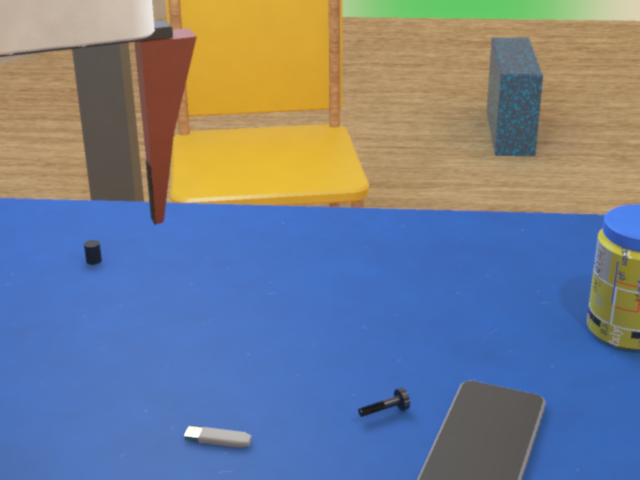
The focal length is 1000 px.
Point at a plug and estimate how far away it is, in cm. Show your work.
Location: (218, 437)
Edges: (185, 433), (250, 441)
Span in pixels = √((250 − 185)² + (441 − 433)²) = 65 px
Physical span ≈ 5.5 cm
Depth = focal length × physical span ÷ span in pixels = 1000 × 5.5 ÷ 65 = 84.6 cm
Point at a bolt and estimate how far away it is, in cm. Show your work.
Location: (396, 400)
Edges: (358, 413), (408, 396)
Span in pixels = √((408 − 358)² + (413 − 396)²) = 53 px
Physical span ≈ 4.6 cm
Depth = focal length × physical span ÷ span in pixels = 1000 × 4.6 ÷ 53 = 86.8 cm
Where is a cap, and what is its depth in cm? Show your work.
Location: (92, 252)
Edges: (91, 240), (94, 264)
Span in pixels = √((94 − 91)² + (264 − 240)²) = 24 px
Physical span ≈ 2.6 cm
Depth = focal length × physical span ÷ span in pixels = 1000 × 2.6 ÷ 24 = 108.3 cm
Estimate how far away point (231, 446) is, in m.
0.809
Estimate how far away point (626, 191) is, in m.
3.275
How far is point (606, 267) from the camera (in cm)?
90.9
